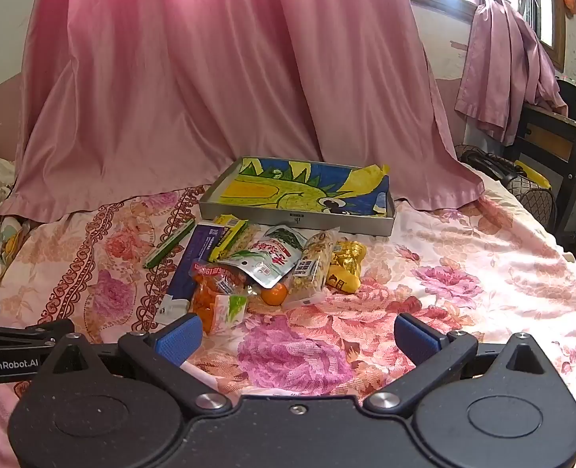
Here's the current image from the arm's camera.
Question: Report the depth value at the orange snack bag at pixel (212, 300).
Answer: 31.5 centimetres.

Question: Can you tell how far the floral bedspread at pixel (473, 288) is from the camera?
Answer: 39.0 centimetres.

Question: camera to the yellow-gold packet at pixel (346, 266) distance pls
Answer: 42.2 centimetres.

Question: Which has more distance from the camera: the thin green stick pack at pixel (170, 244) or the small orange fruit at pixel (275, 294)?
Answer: The thin green stick pack.

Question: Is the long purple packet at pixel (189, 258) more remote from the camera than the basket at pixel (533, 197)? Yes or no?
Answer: No.

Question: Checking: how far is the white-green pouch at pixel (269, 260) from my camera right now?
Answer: 40.5 centimetres.

